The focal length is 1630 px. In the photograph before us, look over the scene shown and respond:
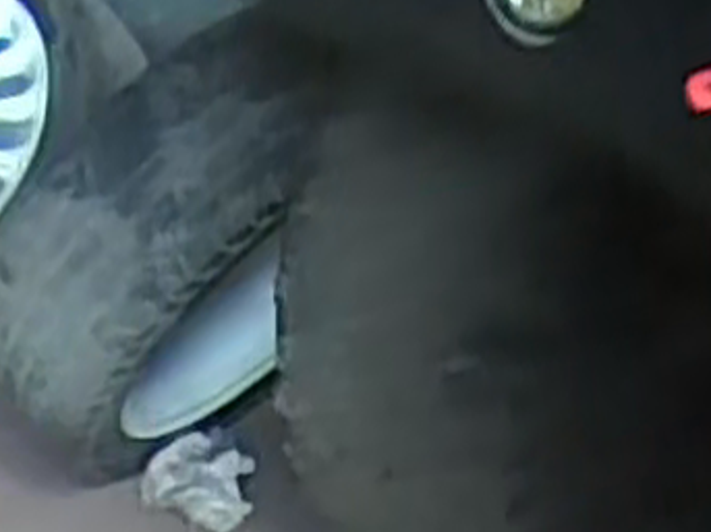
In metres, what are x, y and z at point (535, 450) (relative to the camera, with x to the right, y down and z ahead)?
(0.164, 0.168, 1.487)

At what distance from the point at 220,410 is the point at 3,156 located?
1.671 ft

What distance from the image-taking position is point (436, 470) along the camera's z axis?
56.91 inches

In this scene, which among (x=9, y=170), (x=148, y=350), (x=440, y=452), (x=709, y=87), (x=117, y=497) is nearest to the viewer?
(x=709, y=87)

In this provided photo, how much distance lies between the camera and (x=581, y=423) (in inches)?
58.41

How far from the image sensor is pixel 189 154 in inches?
59.34

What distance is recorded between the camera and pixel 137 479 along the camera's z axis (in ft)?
5.741

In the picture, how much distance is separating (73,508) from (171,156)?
0.447 meters

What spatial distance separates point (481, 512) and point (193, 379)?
0.366 metres

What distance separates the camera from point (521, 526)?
5.147 ft

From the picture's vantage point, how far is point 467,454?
1452 mm

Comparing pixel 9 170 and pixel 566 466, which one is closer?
pixel 566 466

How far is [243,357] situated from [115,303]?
0.871ft

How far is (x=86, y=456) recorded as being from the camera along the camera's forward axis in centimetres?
174.3

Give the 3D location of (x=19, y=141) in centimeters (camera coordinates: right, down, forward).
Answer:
(-43.6, -16.2, 210.2)

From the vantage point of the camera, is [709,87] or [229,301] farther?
[229,301]

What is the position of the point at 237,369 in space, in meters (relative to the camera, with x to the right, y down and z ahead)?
(-0.129, 0.113, 1.770)

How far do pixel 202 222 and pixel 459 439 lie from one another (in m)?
0.313

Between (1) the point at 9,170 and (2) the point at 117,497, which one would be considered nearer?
(2) the point at 117,497

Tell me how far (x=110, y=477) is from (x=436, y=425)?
1.696ft

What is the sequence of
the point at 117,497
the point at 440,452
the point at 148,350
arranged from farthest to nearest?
the point at 117,497 > the point at 148,350 > the point at 440,452

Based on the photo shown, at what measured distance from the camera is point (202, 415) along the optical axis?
1793mm

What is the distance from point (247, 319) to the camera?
1.677 meters
